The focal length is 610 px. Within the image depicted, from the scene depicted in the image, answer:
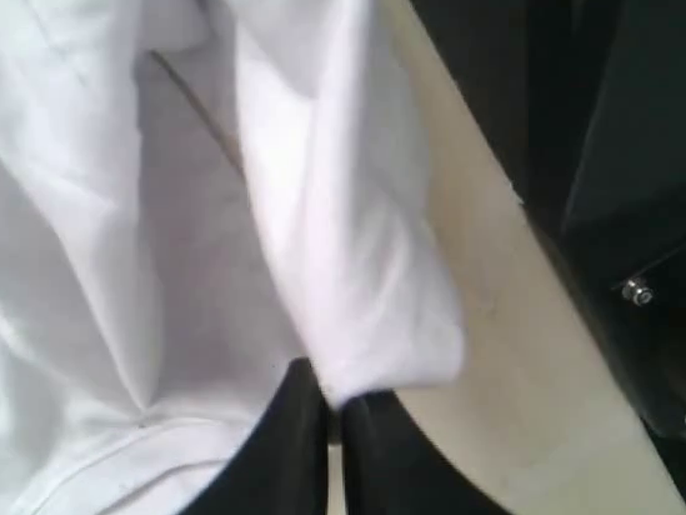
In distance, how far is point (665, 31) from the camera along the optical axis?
0.666ft

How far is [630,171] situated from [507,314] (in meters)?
0.07

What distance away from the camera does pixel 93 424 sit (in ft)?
0.75

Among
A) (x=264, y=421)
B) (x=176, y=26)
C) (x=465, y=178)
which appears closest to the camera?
(x=264, y=421)

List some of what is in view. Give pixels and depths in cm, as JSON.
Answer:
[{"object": "shirt", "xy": [343, 280], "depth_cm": 10.7}]

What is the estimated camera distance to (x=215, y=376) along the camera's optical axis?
0.23 metres

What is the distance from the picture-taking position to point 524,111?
0.684 ft

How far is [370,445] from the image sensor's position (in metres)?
0.09

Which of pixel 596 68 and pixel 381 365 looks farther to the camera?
pixel 596 68

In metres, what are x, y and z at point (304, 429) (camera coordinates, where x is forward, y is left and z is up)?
(0.089, 0.006, -0.025)

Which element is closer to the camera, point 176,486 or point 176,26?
point 176,26

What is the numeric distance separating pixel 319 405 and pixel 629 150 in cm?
16.7

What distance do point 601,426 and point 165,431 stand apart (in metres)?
0.18

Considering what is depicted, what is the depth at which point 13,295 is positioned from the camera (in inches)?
7.74

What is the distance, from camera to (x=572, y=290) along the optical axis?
9.14 inches

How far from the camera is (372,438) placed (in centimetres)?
8.7

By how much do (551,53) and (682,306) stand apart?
9.1cm

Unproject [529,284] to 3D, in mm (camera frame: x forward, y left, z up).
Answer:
(238, -71, -10)
